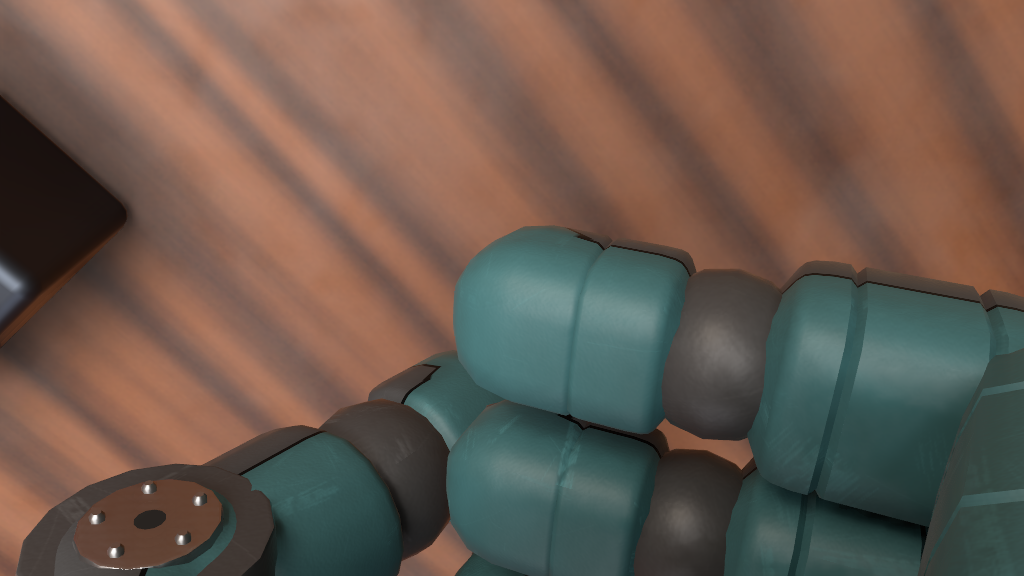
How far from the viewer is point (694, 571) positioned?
11.1 centimetres

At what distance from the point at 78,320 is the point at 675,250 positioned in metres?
0.27

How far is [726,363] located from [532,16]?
0.20m

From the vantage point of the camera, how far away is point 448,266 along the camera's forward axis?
0.30 m

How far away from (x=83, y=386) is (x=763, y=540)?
0.965 ft

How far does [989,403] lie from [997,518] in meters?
0.02

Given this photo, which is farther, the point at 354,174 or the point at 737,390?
the point at 354,174

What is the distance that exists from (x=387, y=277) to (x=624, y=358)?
0.696 feet

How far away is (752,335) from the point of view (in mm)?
99

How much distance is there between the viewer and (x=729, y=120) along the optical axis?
0.28 m

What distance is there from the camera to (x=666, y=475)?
11.6 centimetres

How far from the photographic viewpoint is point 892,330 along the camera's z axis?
9.2 centimetres

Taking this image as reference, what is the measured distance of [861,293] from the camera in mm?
100

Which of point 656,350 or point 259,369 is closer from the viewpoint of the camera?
point 656,350

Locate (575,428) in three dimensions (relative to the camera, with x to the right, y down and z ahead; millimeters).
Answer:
(9, 21, 122)

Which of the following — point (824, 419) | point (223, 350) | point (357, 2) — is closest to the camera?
point (824, 419)

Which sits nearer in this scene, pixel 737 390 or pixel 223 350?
pixel 737 390

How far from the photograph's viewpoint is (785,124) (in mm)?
285

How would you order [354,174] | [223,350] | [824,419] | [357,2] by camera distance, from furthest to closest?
[223,350]
[354,174]
[357,2]
[824,419]

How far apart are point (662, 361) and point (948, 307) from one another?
0.108 feet

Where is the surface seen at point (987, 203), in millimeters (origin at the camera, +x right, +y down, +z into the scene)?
(169, -30, 298)

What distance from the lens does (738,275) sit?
0.10 metres

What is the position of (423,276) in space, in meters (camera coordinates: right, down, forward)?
(-0.032, -0.004, 0.306)
